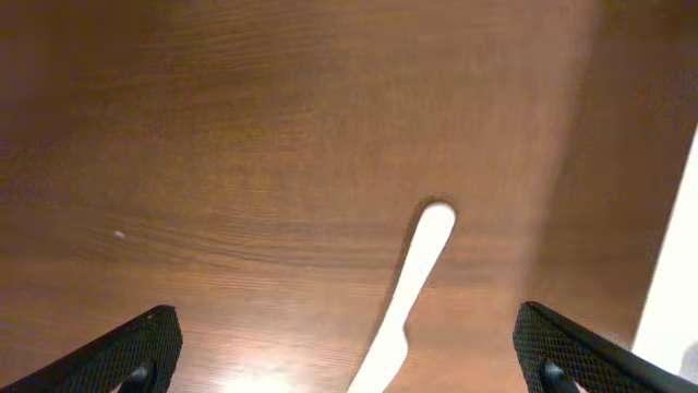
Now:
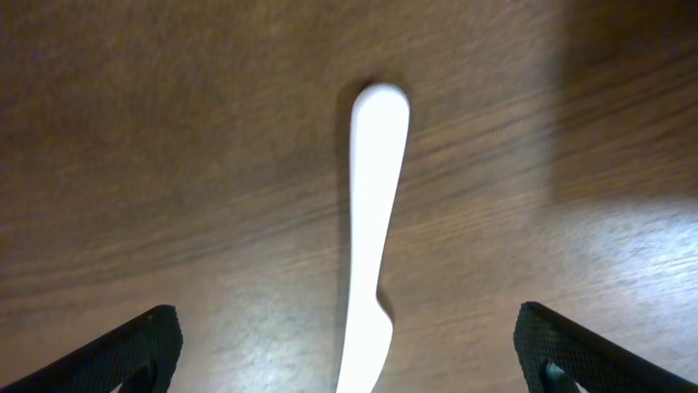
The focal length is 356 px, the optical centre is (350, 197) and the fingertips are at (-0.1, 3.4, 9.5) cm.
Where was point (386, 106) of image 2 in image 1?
[442, 216]
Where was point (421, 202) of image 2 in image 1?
[448, 277]
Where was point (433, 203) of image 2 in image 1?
[456, 279]
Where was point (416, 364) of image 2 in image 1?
[414, 387]
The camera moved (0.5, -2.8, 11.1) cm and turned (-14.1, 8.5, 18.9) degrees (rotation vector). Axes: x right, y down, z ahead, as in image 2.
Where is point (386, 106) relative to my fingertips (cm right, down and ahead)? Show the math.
Same point in image 1: (442, 216)
Lens distortion: small, but the shift is too small to rely on once the turn is undone
Estimated depth: about 13.8 cm
Right of the camera = (x - centre x) * depth / focal length = (386 - 350) * 13.8 / 356 = 1.4 cm
Down from the camera = (y - centre y) * depth / focal length = (106 - 197) * 13.8 / 356 = -3.5 cm
From the fingertips = (right, down, depth) - fingertips = (1.4, -3.5, 13.8) - (-0.1, 3.4, 9.5) = (1.5, -6.9, 4.3) cm
Would the fingertips close on that exact spot? no
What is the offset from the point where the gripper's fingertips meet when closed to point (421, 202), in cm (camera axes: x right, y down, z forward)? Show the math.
Same point in image 1: (448, 277)
Lens distortion: small
With the camera's turn undone = (448, 277) rotated by (14.1, -8.5, -18.9) degrees = (398, 163)
Shift in y = 163 - 202 = -39 px
Pixels from centre = 163 - 197 = -34 px
Depth = (focal length * move down - pixels from centre * move ahead) / shift = (356 * (-2.8) - (-34) * 11.1) / (-39) = (-996.8 - (-377.4)) / (-39) = -619.4 / (-39) = 15.9 cm
Right of the camera = (x - centre x) * depth / focal length = (421 - 350) * 15.9 / 356 = 3.2 cm
Down from the camera = (y - centre y) * depth / focal length = (202 - 197) * 15.9 / 356 = 0.2 cm
From the fingertips = (right, down, depth) - fingertips = (3.2, 0.2, 15.9) - (-0.1, 3.4, 9.5) = (3.3, -3.2, 6.4) cm
Would the fingertips close on that exact spot? no
